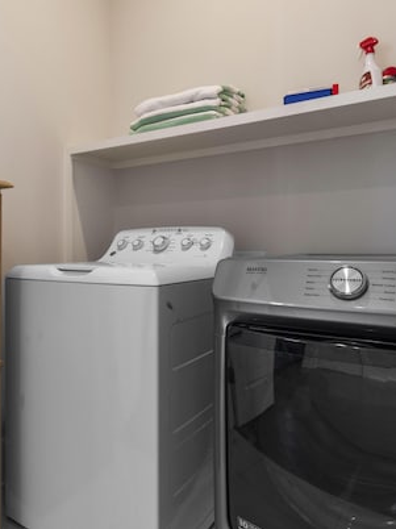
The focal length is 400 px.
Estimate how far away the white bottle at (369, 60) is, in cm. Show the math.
Edge pixels: (370, 36), (370, 87)
Real size ~ 17.4 cm
Size in pixels = 87 - 36 = 51 px
Depth = focal length * real size / size in pixels = 400 * 17.4 / 51 = 136.5 cm
